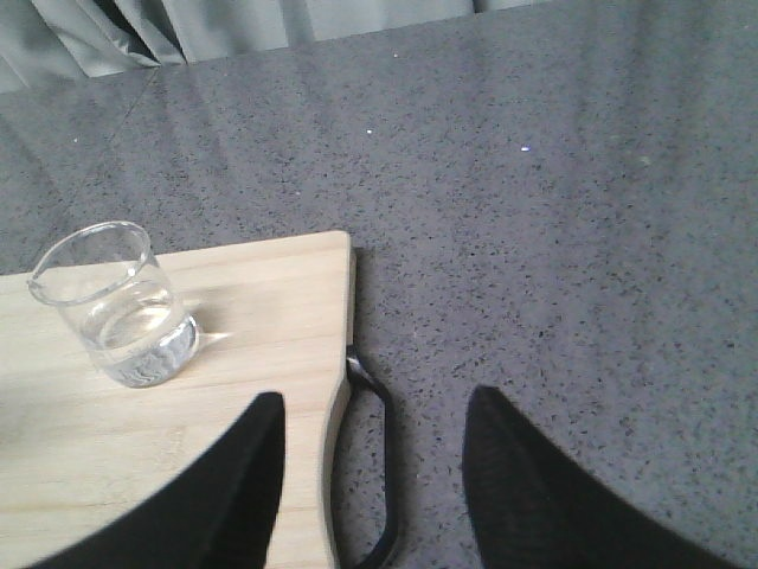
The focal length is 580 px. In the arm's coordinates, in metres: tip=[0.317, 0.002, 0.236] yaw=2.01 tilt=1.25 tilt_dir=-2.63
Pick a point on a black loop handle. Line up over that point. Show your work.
Black loop handle: pixel (377, 474)
Where the gripper would land: below the image
Error right in the image ≈ -0.028 m
Error up in the image ≈ 0.056 m
Image right, in the arm's axes = (cos(yaw), sin(yaw)) = (cos(2.01), sin(2.01)) = (-0.425, 0.905)
Image up, in the arm's axes = (-sin(yaw), cos(yaw)) = (-0.905, -0.425)
Move = error right · image right + error up · image up = -0.028 · (-0.425, 0.905) + 0.056 · (-0.905, -0.425) = (-0.039, -0.049) m
New position = tip + move = (0.317, 0.002) + (-0.039, -0.049) = (0.278, -0.047) m
Length of the move = √((-0.039)² + (-0.049)²) = 0.063 m
Lined up to begin with (within 0.02 m)? 0.063 ≥ 0.02, so no
